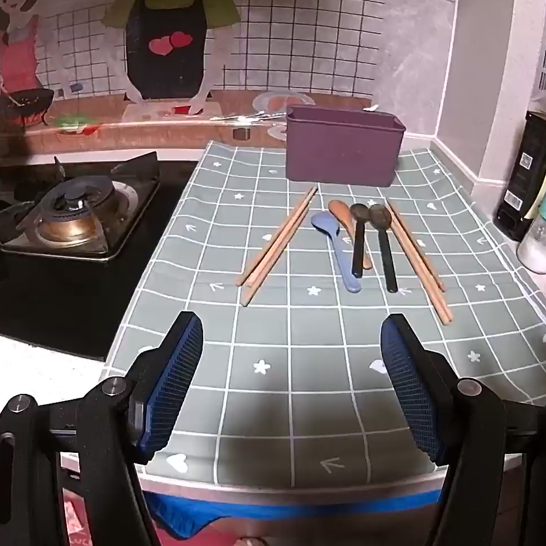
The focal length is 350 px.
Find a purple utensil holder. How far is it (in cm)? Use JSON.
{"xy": [331, 145], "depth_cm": 52.9}
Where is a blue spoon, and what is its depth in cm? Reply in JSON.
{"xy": [321, 220], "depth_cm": 45.9}
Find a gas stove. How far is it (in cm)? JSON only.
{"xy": [37, 253], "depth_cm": 35.4}
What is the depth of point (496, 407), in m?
0.063
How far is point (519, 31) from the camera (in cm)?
36.1
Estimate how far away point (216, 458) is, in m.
0.192
